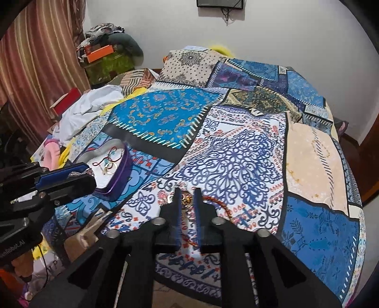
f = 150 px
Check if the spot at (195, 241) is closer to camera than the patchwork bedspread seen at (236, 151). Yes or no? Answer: Yes
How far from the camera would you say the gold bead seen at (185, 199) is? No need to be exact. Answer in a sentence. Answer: The depth of the gold bead seen at (185, 199) is 15 centimeters.
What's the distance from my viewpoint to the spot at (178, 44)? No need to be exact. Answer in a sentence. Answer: The range from the camera to the spot at (178, 44) is 118 centimeters.
